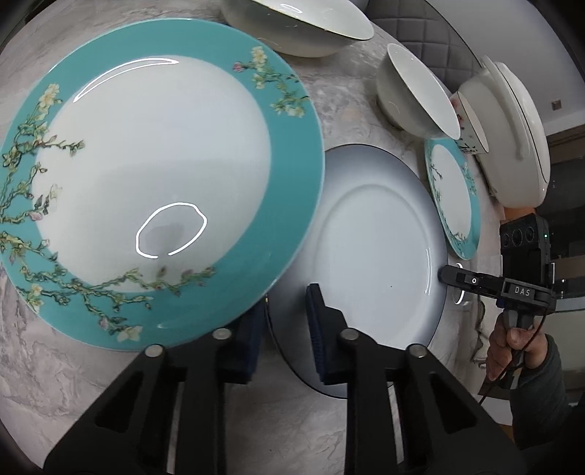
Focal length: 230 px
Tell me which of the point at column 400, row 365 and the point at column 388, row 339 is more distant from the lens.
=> point at column 388, row 339
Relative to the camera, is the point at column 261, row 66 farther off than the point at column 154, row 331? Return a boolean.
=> true
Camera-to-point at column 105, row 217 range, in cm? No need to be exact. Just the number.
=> 10
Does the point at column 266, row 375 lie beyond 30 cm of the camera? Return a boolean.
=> false
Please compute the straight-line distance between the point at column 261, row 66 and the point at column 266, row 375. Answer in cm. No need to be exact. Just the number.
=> 21
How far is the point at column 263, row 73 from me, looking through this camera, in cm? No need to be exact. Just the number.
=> 13
